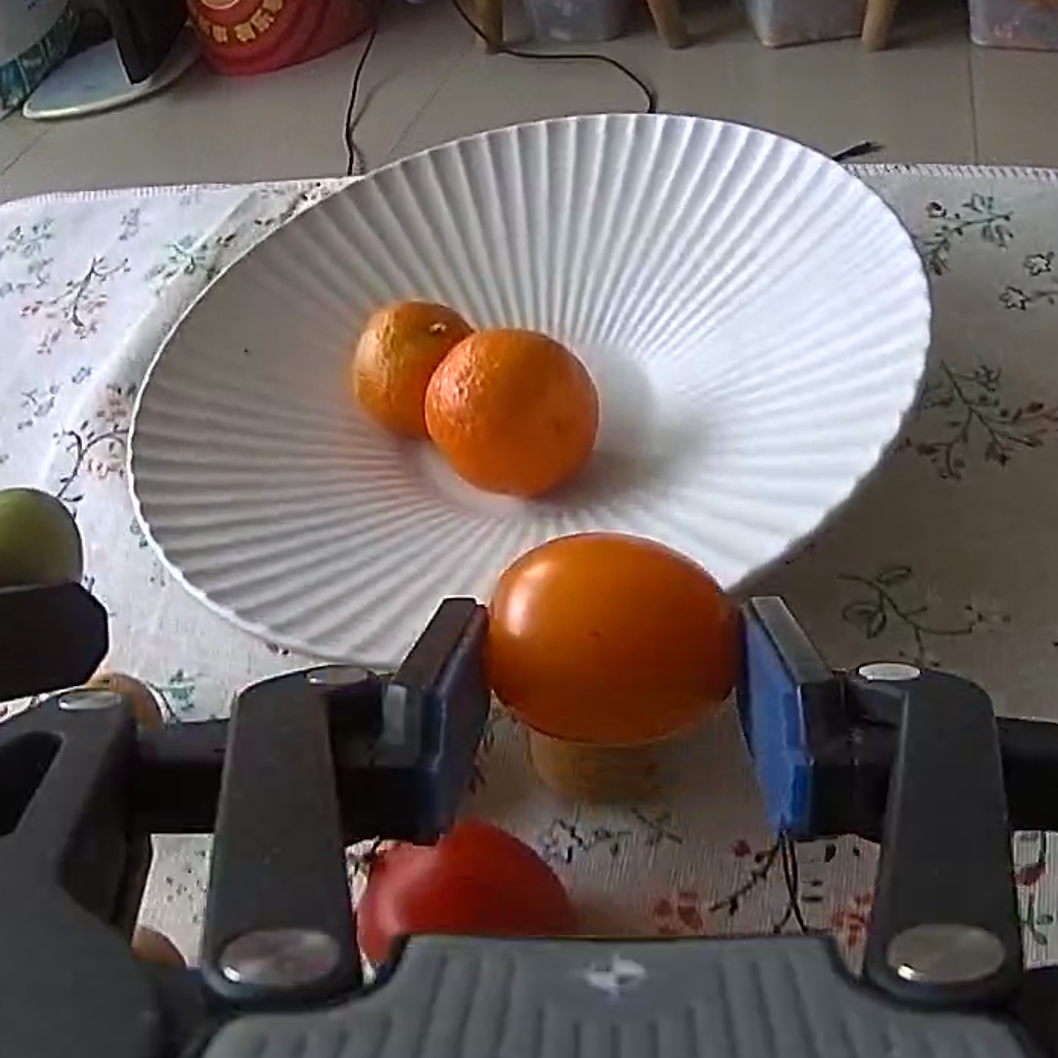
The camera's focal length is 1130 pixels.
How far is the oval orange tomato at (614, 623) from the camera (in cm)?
13.9
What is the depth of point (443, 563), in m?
0.252
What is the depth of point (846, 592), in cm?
25.8
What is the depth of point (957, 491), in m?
0.276
